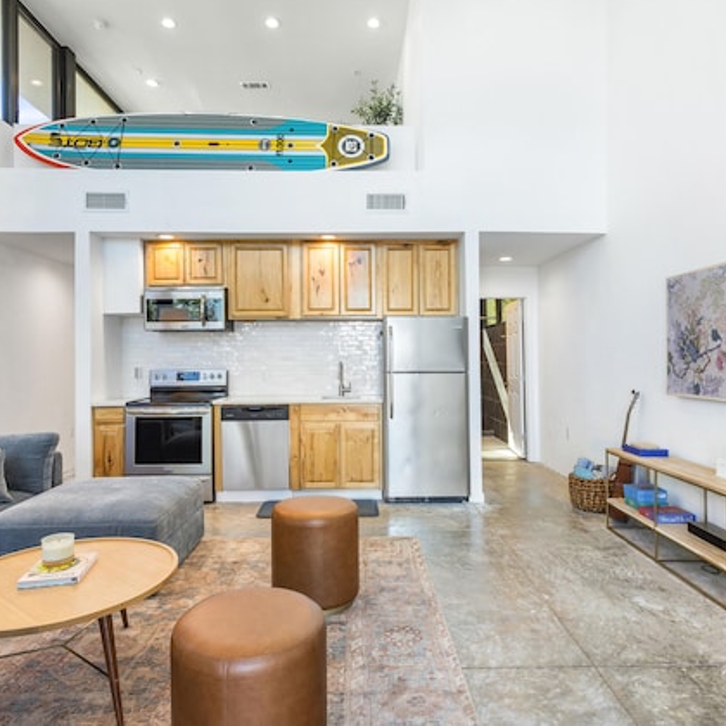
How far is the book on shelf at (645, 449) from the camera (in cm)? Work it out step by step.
Edges: (622, 449), (669, 451)
Physical size ≈ 33.5 cm
Size in pixels = √((669 - 622)² + (451 - 449)²) = 47 px
Focal length ≈ 520 px
Distance from the camera = focal length × physical size / size in pixels = 520 × 33.5 / 47 = 370.6 cm
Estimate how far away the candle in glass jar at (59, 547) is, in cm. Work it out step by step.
Edges: (40, 546), (74, 546)
Physical size ≈ 12.9 cm
Size in pixels = 74 - 40 = 34 px
Distance from the camera = focal length × physical size / size in pixels = 520 × 12.9 / 34 = 197.3 cm
